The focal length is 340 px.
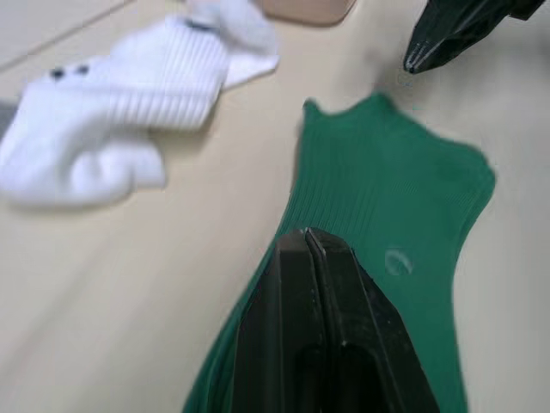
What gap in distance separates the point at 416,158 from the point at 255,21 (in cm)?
14.0

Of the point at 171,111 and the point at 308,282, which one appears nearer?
the point at 308,282

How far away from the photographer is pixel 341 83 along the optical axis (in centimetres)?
24.0

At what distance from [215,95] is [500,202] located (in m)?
0.168

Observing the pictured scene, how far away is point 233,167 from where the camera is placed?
18.4cm

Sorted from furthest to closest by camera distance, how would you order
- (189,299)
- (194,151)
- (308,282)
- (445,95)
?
(445,95)
(194,151)
(189,299)
(308,282)

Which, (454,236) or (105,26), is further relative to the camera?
(105,26)

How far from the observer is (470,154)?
0.615 feet

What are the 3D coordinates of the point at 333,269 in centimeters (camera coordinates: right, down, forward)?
(1.2, 1.3, 6.9)

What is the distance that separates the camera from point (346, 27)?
29.5 cm

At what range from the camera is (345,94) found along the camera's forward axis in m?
0.232

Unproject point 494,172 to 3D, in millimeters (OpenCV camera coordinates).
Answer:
(123, -19, 188)

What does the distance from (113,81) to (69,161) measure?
0.066 m

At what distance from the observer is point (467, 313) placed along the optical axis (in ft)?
0.461

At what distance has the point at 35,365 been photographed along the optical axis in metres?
0.121

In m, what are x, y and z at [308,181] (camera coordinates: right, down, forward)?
(0.016, -0.012, 0.163)

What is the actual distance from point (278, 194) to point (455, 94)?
160 millimetres

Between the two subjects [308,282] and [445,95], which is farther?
[445,95]

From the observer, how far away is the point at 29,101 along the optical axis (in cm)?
16.2

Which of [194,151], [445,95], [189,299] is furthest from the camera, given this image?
[445,95]

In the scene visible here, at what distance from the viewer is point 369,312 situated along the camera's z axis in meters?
0.062

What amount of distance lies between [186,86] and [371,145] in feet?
0.377
